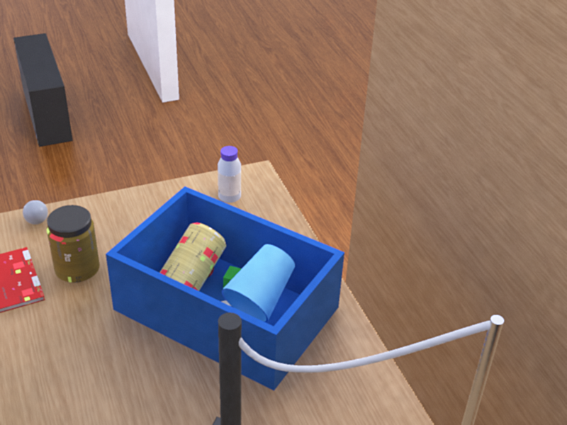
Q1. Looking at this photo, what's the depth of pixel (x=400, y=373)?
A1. 1.24 m.

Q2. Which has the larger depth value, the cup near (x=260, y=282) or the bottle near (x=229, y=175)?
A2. The bottle.

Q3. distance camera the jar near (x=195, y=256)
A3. 1.29 m.

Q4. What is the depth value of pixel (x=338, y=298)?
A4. 1.32 m.

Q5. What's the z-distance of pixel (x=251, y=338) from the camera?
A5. 1.17 m.

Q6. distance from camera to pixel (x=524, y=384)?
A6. 1.32 m.

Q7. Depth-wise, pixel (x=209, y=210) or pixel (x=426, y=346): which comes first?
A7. Pixel (x=426, y=346).

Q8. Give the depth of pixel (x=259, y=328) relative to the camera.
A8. 1.14 m.

